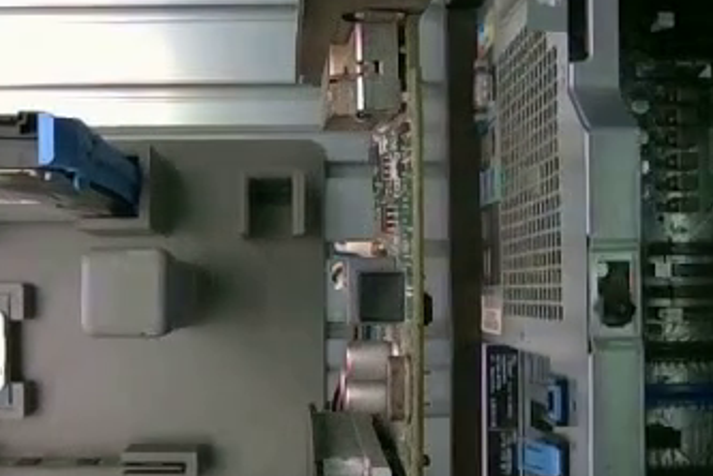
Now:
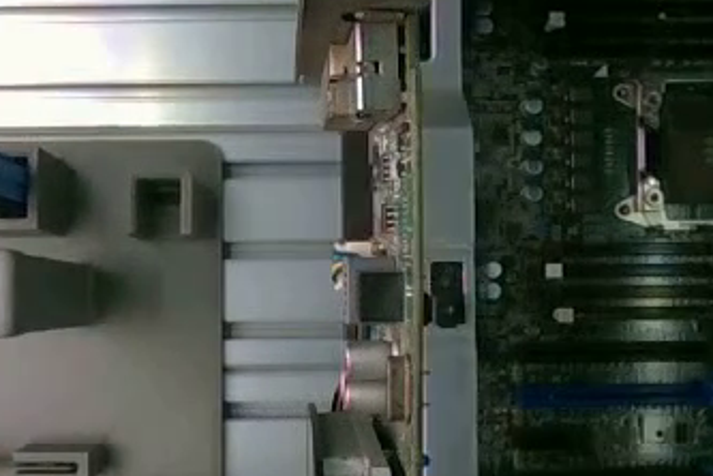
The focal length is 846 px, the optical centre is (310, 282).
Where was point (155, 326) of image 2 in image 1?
[257, 326]
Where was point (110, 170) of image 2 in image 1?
[219, 169]
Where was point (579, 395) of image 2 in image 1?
[684, 394]
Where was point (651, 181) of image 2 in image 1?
out of view
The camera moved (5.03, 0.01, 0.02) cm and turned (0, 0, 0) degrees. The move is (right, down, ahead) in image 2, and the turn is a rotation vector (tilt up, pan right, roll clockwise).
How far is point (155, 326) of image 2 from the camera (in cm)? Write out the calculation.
Same point in image 1: (257, 326)
Lens distortion: small
With the camera's turn undone = (257, 326) rotated by (0, 0, 0) degrees = (257, 326)
Disparity in x = 257 - 155 = 102 px
Pixels from centre = 257 - 310 = -53 px
Depth = (focal length × move right - pixels from centre × move ahead) / disparity = (846 × 5.03 - (-53) × 0.02) / 102 = (4255.38 - (-1.06)) / 102 = 4256.44 / 102 = 41.7 cm
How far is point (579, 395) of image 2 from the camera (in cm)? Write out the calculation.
Same point in image 1: (684, 394)
Lens distortion: small
With the camera's turn undone = (684, 394) rotated by (0, 0, 0) degrees = (684, 394)
Disparity in x = 684 - 579 = 105 px
Pixels from centre = 684 - 310 = 374 px
Depth = (focal length × move right - pixels from centre × move ahead) / disparity = (846 × 5.03 - 374 × 0.02) / 105 = (4255.38 - 7.48) / 105 = 4247.9 / 105 = 40.5 cm
